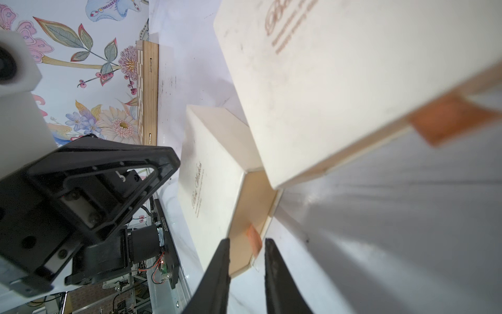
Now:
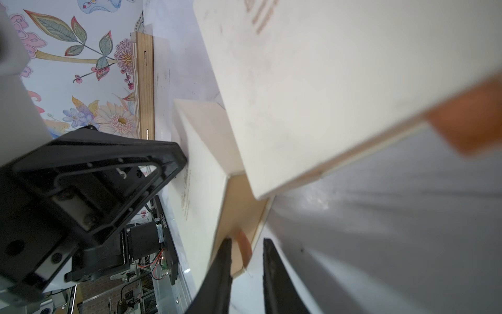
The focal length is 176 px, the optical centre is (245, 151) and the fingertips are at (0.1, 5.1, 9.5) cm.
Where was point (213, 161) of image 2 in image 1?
[229, 159]
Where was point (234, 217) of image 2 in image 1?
[246, 211]
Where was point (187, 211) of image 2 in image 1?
[198, 208]
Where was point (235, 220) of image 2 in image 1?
[246, 215]
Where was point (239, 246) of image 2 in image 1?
[249, 239]
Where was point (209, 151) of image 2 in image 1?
[225, 151]
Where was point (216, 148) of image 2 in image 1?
[232, 149]
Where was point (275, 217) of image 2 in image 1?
[282, 212]
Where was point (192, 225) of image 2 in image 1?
[203, 221]
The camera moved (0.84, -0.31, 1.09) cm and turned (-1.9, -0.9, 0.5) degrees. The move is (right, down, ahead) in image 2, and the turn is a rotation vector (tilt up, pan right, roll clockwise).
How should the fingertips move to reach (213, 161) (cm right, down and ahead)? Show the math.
In image 1: (229, 159)
Lens distortion: small
With the camera's turn undone = (229, 159) rotated by (1.9, 0.9, -0.5) degrees = (232, 153)
Disparity in x = 232 − 213 = 19 px
Pixels from centre = 232 − 245 = -13 px
Depth = (focal length × move right − pixels from centre × move ahead) ÷ disparity = (176 × 0.84 − (-13) × 1.09) ÷ 19 = (147.84 − (-14.17)) ÷ 19 = 162.01 ÷ 19 = 8.5 cm
Right of the camera = (x − centre x) × depth ÷ focal length = (213 − 245) × 8.5 ÷ 176 = -1.5 cm
Down from the camera = (y − centre y) × depth ÷ focal length = (161 − 151) × 8.5 ÷ 176 = 0.5 cm
From the fingertips = (right, down, depth) − fingertips = (-1.5, 0.5, 8.5) − (0.1, 5.1, 9.5) = (-1.6, -4.6, -1.0) cm
Between the fingers? no
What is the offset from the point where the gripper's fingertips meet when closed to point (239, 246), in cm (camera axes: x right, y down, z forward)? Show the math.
In image 1: (249, 239)
Lens distortion: small
With the camera's turn undone = (249, 239) rotated by (1.9, 0.9, -0.5) degrees = (252, 232)
Disparity in y = 232 − 246 = -14 px
Pixels from centre = 232 − 151 = 81 px
Depth = (focal length × move down − pixels from centre × move ahead) ÷ disparity = (176 × (-0.31) − 81 × 1.09) ÷ (-14) = (-54.56 − 88.29) ÷ (-14) = -142.85 ÷ (-14) = 10.2 cm
Right of the camera ≈ -0.3 cm
Down from the camera ≈ 5.1 cm
From the fingertips = (right, down, depth) − fingertips = (-0.3, 5.1, 10.2) − (0.1, 5.1, 9.5) = (-0.4, 0.0, 0.7) cm
Between the fingers? maybe
